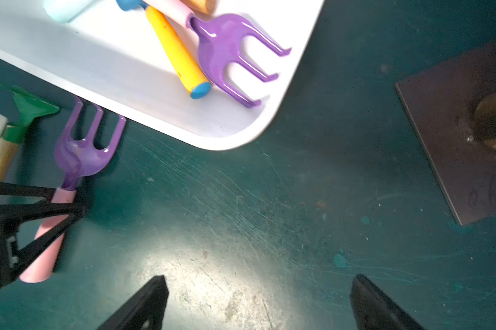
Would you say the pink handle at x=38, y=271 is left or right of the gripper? left
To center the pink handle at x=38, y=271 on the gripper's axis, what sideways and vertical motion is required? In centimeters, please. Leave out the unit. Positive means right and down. (-24.4, 10.8)
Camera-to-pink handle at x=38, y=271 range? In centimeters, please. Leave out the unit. 23.4
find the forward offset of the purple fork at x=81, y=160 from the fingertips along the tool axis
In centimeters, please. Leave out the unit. 16.5
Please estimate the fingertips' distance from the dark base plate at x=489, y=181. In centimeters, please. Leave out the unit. 25.2
